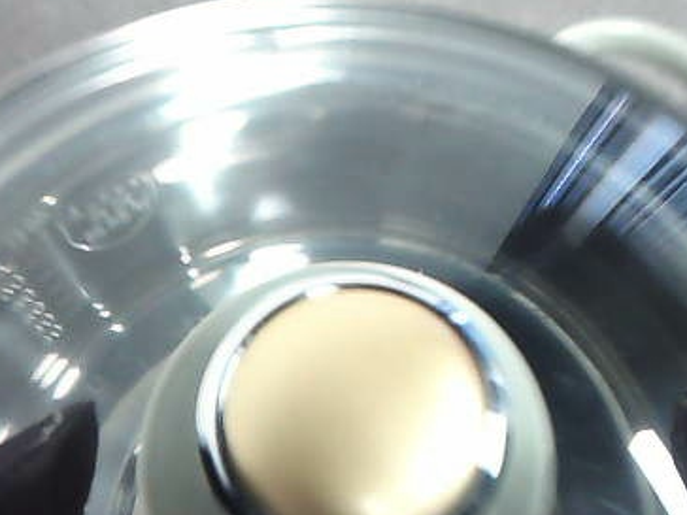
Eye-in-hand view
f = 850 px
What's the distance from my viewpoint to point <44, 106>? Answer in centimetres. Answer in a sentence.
The z-distance from the camera to point <44, 106> is 21 centimetres.
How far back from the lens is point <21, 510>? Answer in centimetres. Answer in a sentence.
Looking through the camera, point <21, 510> is about 11 centimetres away.
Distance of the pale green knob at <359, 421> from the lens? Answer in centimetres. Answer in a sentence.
Seen from the camera, the pale green knob at <359, 421> lies at a depth of 13 centimetres.
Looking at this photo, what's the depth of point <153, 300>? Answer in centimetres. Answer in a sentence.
Point <153, 300> is at a depth of 25 centimetres.
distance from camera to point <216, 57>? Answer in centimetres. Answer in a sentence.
Relative to the camera, point <216, 57> sits at a depth of 22 centimetres.
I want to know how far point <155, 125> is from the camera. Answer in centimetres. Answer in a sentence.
Point <155, 125> appears at a camera distance of 22 centimetres.
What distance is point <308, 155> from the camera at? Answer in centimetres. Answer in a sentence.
Point <308, 155> lies at roughly 24 centimetres from the camera.
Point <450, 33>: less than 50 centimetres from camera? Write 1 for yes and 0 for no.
1
